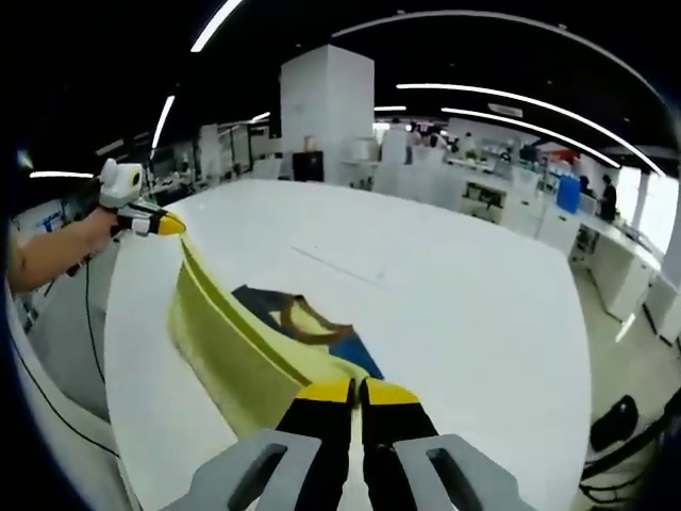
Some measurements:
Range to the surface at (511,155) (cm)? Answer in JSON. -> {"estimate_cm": 410.4}
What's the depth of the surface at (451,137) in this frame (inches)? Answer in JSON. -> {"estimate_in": 186.8}
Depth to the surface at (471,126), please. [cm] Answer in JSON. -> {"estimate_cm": 445.7}
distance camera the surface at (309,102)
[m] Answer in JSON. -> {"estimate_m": 2.374}
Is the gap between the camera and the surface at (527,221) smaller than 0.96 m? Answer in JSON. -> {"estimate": false}
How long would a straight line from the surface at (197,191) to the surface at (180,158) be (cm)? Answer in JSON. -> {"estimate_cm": 99.8}
